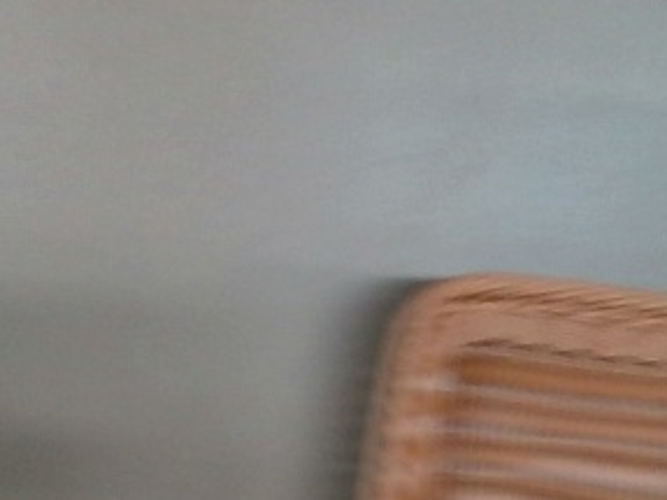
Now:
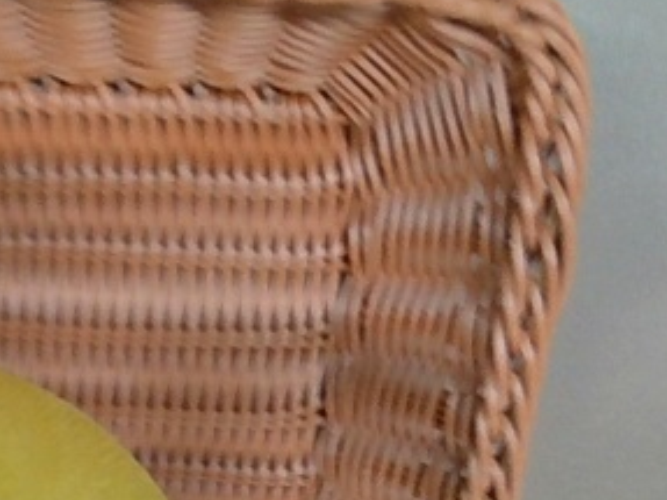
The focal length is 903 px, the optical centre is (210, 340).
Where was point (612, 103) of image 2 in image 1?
out of view
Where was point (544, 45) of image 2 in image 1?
out of view
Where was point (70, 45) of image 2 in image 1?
out of view
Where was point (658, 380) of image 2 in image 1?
out of view
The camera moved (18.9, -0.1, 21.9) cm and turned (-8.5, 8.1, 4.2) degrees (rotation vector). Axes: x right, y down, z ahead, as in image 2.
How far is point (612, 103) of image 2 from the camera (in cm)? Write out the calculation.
Match in image 1: out of view, so can't triangulate
Depth ≈ 26.3 cm
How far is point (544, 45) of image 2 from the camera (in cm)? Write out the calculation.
Match in image 1: out of view, so can't triangulate
Depth ≈ 19.5 cm
